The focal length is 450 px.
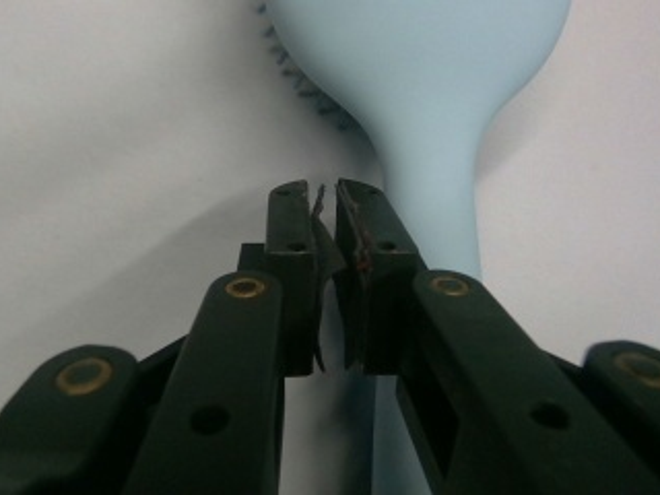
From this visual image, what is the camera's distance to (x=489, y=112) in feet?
0.328

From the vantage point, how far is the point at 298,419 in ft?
0.385

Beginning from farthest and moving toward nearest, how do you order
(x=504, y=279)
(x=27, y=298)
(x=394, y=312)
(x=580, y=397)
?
(x=504, y=279)
(x=27, y=298)
(x=394, y=312)
(x=580, y=397)

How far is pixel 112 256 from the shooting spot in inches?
4.39

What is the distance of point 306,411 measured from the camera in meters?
0.118

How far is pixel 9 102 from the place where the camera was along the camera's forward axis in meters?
0.109

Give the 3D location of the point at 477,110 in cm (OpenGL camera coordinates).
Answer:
(3.2, 3.0, -9.9)

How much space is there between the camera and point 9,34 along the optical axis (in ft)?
0.363

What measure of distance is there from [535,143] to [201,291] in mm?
106

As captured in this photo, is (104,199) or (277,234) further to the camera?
(104,199)

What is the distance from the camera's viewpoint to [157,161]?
0.116m

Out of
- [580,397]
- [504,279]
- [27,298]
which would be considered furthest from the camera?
[504,279]

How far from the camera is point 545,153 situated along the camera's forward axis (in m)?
0.138

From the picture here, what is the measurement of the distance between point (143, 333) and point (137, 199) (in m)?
0.035

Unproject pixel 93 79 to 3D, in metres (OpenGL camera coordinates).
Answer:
(-0.063, 0.045, -0.114)

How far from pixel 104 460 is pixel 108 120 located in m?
0.093

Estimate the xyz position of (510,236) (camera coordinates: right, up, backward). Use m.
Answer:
(0.052, 0.003, -0.134)

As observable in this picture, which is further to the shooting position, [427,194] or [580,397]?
[427,194]

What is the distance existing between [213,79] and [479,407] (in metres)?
0.105

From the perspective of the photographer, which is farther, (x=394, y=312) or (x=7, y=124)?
(x=7, y=124)

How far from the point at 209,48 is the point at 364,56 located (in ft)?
0.156

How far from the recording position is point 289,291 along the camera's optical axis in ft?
0.264
